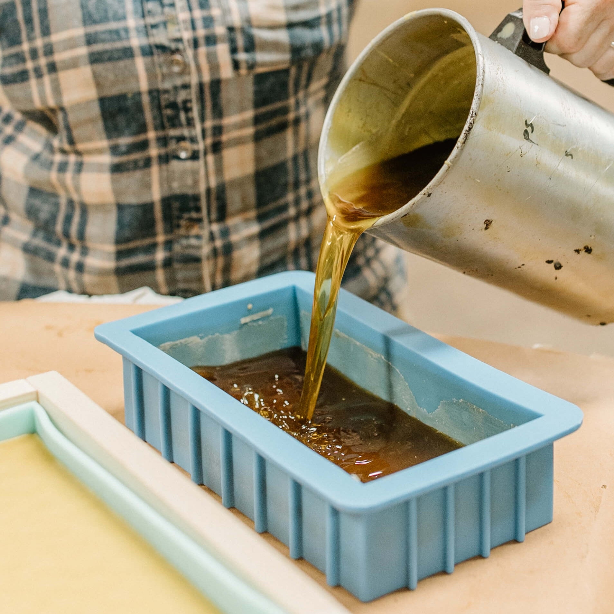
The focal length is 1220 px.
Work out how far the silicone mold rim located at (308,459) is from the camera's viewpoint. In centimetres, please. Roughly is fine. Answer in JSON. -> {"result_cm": 56}
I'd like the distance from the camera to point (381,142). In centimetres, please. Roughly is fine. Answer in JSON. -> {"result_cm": 71}
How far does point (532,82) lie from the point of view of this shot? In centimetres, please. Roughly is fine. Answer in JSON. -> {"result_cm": 62}
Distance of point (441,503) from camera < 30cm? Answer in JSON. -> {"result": false}
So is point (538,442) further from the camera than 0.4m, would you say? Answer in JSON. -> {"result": true}
